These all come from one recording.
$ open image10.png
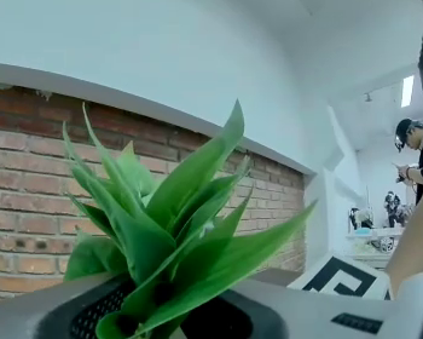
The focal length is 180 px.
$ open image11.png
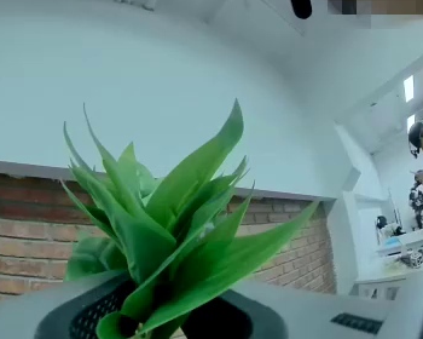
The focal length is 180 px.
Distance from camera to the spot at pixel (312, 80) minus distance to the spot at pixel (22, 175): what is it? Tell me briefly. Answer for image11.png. 152 centimeters farther.
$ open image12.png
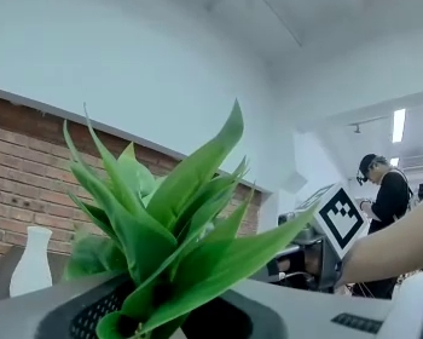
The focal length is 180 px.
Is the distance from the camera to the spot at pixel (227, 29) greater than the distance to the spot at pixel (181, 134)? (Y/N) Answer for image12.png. Y
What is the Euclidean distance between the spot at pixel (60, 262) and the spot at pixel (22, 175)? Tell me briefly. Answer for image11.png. Roughly 32 centimeters.
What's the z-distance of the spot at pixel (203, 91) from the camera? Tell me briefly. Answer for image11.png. 95 centimeters or so.
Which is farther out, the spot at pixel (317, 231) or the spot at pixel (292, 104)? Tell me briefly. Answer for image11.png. Farther: the spot at pixel (292, 104)
